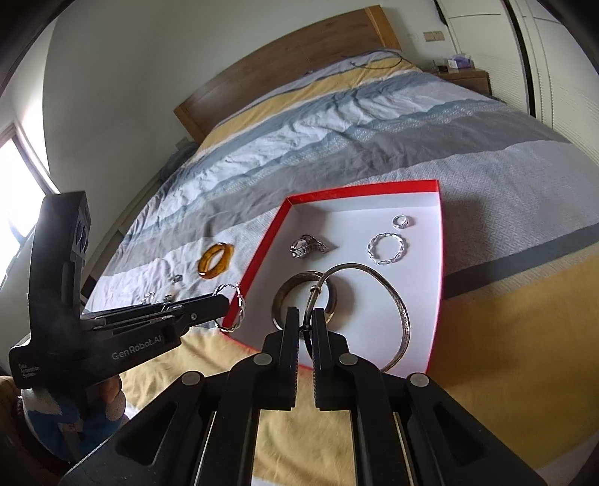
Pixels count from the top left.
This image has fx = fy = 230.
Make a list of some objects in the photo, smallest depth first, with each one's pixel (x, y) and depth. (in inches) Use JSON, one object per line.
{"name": "silver ring", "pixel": [400, 221], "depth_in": 9.6}
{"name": "wide metal bangle", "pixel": [299, 278], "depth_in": 10.3}
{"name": "silver ring", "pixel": [307, 243], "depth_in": 11.1}
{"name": "white red box", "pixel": [346, 218], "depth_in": 11.4}
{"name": "amber bangle", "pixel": [204, 271], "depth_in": 15.2}

